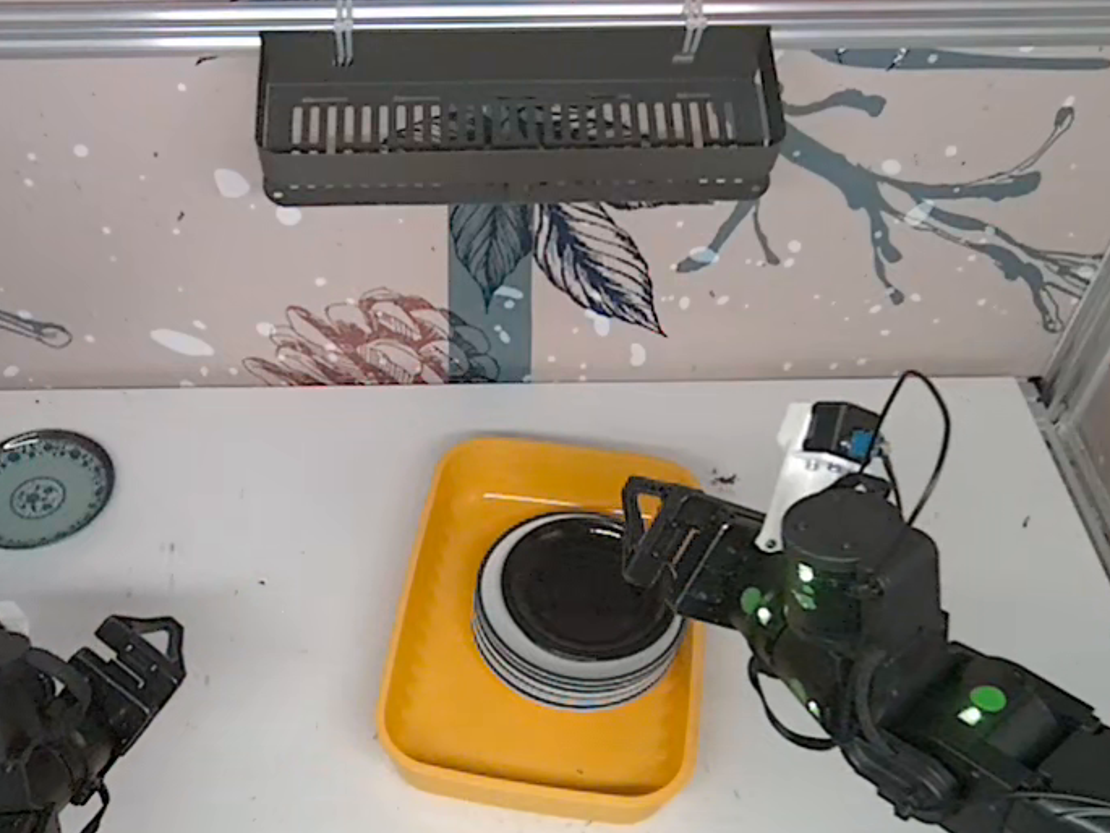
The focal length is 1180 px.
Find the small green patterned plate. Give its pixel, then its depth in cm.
(38, 486), 115.0 cm
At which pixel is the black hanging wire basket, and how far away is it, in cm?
(345, 115), 95.3 cm
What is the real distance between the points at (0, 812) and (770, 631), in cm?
43.9
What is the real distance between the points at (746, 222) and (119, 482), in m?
0.656
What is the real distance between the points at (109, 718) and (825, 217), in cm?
79.3
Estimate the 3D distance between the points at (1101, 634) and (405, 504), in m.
0.633
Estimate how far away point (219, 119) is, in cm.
102.6
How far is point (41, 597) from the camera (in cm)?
110.3
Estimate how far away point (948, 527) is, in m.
1.119
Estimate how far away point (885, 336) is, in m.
1.228
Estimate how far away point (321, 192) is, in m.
0.927
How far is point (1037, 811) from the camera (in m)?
0.509
